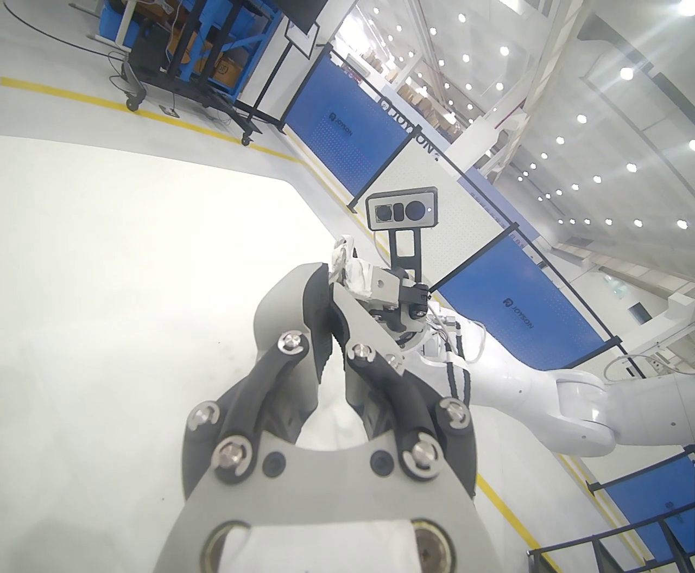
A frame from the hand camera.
Prompt: For this photo, is point <422, 76> or point <461, 250> closer to the camera?
Response: point <461, 250>

Prompt: Using depth, how far is point <283, 157> from point <140, 340>?
Response: 10.3 ft

Prompt: Say how much deeper point <355, 217> sits than point <140, 340>.
Response: 10.1 ft

Prompt: Compute the depth of point <365, 186> in camera coordinates.
Response: 10.4 ft

Prompt: Find the distance between point <283, 157> and the camera.
Response: 9.7 ft

